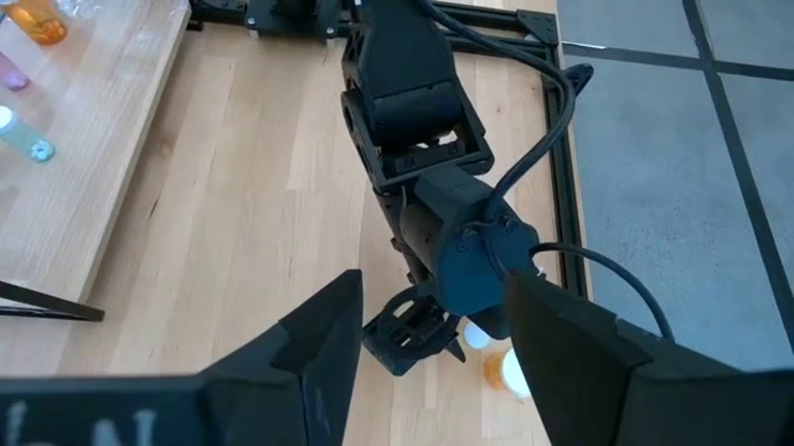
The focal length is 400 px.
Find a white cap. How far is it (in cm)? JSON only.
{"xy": [509, 376], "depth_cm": 36.8}
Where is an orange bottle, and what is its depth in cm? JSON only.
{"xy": [42, 30], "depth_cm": 45.9}
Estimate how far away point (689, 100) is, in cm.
171.8
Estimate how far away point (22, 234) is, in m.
0.39
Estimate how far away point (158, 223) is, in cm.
45.3
